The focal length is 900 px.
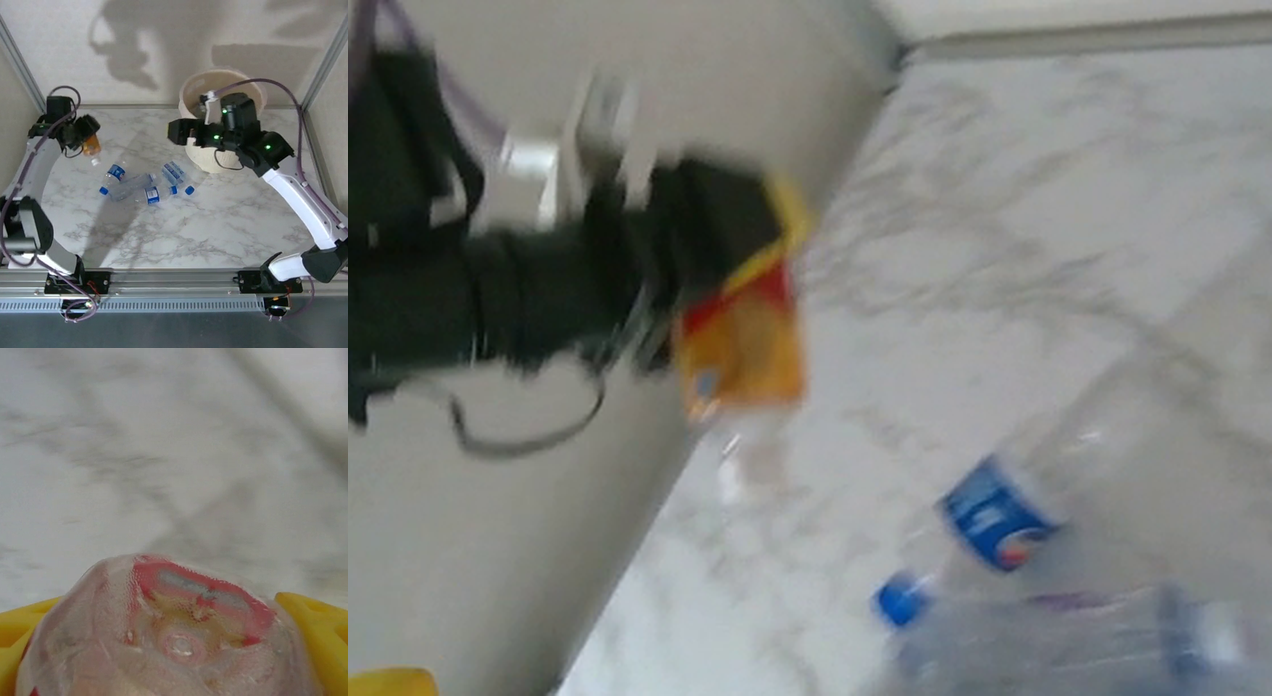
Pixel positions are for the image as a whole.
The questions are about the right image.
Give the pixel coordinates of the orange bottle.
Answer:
(744, 335)

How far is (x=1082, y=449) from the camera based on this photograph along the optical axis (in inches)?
20.36

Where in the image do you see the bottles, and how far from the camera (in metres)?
(1080, 641), 0.417 metres

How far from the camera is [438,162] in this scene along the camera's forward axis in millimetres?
340

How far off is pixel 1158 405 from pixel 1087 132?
9.29 inches

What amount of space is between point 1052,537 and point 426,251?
1.160ft

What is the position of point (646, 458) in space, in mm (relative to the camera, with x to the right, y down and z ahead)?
(-145, 99, 811)

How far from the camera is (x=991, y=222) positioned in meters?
0.660

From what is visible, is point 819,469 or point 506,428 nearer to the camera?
point 819,469

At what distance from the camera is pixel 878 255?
724mm

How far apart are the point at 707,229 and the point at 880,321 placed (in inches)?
12.83

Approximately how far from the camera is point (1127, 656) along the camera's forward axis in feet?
1.314

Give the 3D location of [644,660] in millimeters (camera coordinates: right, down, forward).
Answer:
(-124, 235, 673)

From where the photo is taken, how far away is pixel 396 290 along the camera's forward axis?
333mm

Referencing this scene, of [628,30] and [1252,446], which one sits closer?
[1252,446]

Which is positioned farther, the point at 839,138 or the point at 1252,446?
the point at 839,138

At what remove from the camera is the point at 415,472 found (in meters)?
0.685

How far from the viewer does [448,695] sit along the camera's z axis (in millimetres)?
735

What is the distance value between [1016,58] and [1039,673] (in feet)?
1.642
